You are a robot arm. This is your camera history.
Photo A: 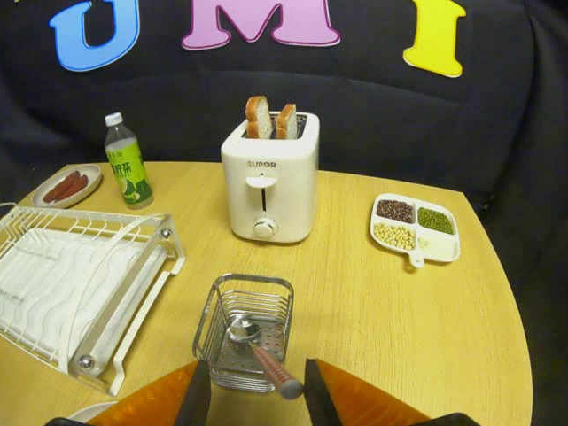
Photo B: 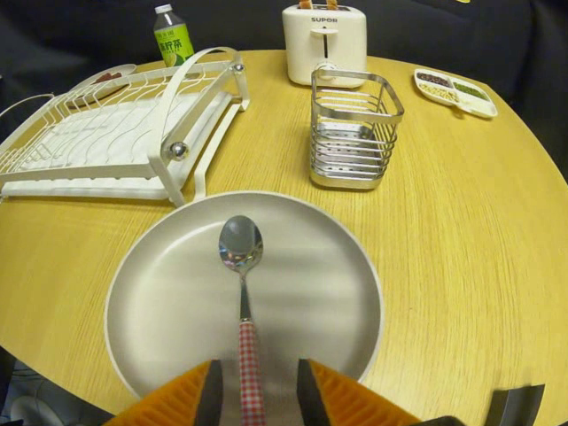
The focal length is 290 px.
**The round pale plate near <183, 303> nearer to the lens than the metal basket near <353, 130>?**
yes

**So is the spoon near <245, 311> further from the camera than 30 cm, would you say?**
no

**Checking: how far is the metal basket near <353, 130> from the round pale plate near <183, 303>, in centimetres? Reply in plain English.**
I get 26.2 cm.

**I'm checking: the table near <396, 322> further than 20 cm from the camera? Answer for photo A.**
yes

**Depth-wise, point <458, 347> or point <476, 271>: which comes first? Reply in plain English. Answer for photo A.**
Point <458, 347>.

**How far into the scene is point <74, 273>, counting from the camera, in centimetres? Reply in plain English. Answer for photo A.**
The camera is 34.0 cm from point <74, 273>.

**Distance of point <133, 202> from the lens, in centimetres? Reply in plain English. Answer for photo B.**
28.2 cm or so.

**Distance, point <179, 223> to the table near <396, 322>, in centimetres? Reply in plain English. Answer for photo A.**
Roughly 37.0 cm.

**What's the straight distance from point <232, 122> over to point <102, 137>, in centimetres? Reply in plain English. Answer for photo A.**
About 39.1 cm, straight-line.

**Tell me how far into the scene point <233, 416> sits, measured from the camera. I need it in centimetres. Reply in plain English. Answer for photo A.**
Looks like 20.4 cm.

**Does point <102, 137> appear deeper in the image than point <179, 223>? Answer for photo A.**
yes

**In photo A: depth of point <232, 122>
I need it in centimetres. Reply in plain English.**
66.4 cm or so.

